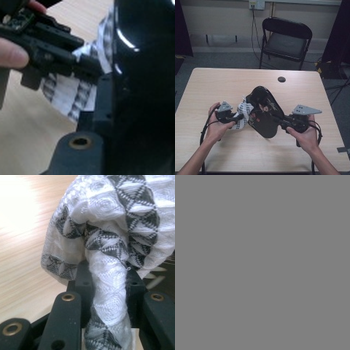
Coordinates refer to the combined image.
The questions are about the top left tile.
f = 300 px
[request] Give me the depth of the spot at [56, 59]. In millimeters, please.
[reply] about 253 mm
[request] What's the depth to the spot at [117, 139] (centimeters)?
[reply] about 7.1 cm
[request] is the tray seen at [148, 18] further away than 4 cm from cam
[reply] yes
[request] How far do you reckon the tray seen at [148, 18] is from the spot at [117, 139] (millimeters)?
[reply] about 29 mm
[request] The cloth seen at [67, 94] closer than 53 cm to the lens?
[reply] yes
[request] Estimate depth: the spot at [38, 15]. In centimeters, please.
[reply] about 28.9 cm
